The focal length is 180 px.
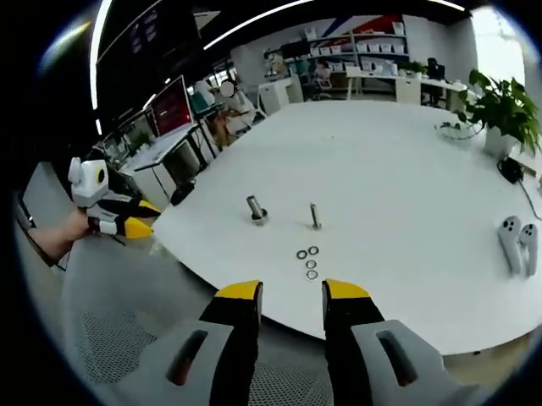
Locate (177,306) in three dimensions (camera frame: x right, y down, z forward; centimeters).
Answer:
(-22.7, 22.0, 28.3)

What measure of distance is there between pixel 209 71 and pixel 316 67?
3.37 metres

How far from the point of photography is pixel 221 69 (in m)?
4.41

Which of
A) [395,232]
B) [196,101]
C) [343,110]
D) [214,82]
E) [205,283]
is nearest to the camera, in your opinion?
[395,232]

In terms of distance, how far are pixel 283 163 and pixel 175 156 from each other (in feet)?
6.45

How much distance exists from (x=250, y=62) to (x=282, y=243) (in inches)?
237.35

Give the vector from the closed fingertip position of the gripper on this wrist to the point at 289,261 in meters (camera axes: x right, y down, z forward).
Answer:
(-0.002, 0.049, 0.178)

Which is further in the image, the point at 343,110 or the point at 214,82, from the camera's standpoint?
the point at 214,82

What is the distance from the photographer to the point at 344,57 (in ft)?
12.25

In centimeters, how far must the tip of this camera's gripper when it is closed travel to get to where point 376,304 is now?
17.5

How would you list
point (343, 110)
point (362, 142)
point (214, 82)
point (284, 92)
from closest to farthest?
point (362, 142) → point (343, 110) → point (284, 92) → point (214, 82)

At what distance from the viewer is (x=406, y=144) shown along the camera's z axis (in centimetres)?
47.0

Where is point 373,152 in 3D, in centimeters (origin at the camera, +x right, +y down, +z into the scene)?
(26.8, -15.3, 47.7)

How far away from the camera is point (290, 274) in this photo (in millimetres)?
286

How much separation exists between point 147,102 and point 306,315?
6.00 m

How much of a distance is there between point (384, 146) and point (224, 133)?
247.0 centimetres

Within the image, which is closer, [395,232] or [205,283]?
[395,232]

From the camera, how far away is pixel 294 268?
0.961 feet

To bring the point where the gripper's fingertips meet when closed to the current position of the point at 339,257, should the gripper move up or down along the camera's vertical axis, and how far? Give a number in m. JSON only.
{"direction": "down", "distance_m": 0.037}

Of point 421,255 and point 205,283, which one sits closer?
point 421,255

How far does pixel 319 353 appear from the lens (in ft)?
0.59

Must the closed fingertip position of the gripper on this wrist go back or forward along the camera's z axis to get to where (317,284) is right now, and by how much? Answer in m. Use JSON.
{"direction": "forward", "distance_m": 0.133}

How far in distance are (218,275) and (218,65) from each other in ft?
21.19

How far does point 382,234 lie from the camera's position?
0.945 ft

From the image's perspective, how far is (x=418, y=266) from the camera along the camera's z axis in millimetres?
221

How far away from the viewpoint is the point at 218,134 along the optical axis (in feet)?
8.07

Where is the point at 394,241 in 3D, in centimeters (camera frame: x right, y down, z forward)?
(19.5, 6.8, 26.9)
